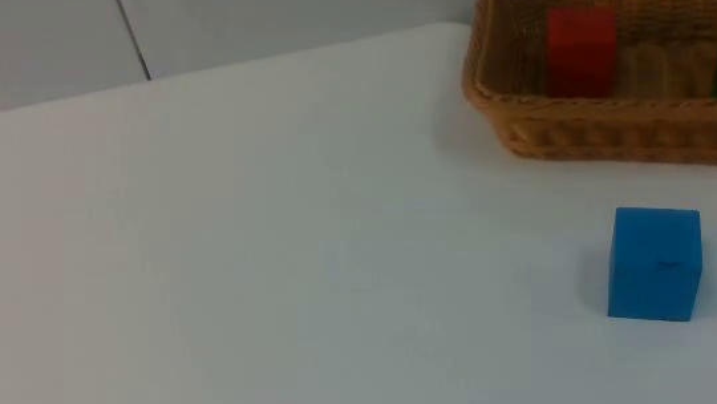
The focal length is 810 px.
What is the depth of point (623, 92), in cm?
63.5
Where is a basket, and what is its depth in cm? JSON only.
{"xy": [637, 128], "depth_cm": 55.3}
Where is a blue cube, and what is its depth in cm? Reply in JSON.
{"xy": [655, 263], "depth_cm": 46.5}
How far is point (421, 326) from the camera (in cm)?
51.1
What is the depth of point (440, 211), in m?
0.579
